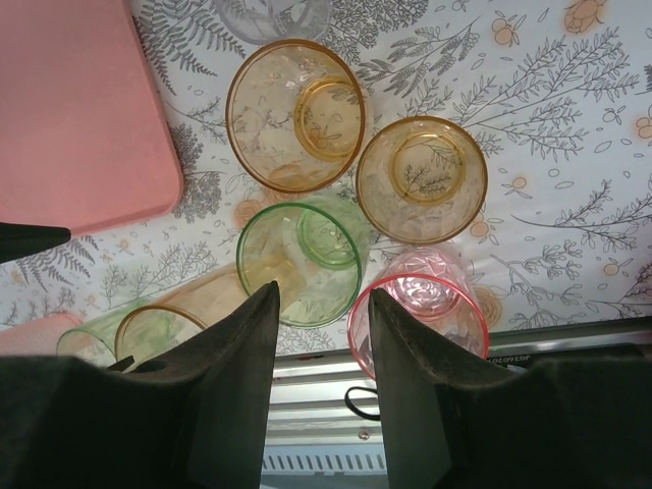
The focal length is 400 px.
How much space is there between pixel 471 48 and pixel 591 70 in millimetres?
76

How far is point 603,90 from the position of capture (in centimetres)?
25.3

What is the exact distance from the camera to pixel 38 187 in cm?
40.8

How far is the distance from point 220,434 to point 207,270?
1.076ft

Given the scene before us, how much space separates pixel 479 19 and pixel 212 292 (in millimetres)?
249

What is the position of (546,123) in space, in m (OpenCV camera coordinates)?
(0.147, -0.080, 0.267)

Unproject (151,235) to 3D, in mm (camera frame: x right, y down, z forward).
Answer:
(-172, -7, 388)

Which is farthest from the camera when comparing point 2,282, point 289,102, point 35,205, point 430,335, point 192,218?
point 2,282

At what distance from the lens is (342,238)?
13.02 inches

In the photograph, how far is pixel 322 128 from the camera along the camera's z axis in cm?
31.0

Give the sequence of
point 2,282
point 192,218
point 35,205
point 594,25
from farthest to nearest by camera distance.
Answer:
point 2,282
point 35,205
point 192,218
point 594,25

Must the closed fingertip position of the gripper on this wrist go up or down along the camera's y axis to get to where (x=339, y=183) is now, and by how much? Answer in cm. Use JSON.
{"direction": "up", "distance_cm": 6.6}

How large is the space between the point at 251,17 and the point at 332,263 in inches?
7.91

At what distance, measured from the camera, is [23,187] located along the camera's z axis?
0.413m

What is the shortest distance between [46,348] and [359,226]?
361 mm

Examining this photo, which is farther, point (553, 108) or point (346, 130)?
point (346, 130)

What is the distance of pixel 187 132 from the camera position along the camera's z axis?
34.5cm

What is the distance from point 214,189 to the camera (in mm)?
354

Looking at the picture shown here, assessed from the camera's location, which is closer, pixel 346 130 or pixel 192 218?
pixel 346 130

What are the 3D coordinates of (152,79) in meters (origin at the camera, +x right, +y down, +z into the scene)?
(-0.150, -0.139, 0.339)

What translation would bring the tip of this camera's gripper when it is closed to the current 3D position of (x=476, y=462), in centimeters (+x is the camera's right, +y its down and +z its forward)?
(2.1, 0.9, -9.9)

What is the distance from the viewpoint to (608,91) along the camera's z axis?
25.2 cm

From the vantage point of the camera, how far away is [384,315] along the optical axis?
11.0 cm

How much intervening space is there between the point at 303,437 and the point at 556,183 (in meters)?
0.329

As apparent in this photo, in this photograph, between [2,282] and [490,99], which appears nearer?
[490,99]

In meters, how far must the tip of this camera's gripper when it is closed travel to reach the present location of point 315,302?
0.142

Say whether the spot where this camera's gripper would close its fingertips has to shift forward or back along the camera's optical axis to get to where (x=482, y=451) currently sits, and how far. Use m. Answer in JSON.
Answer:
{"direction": "back", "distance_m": 0.101}
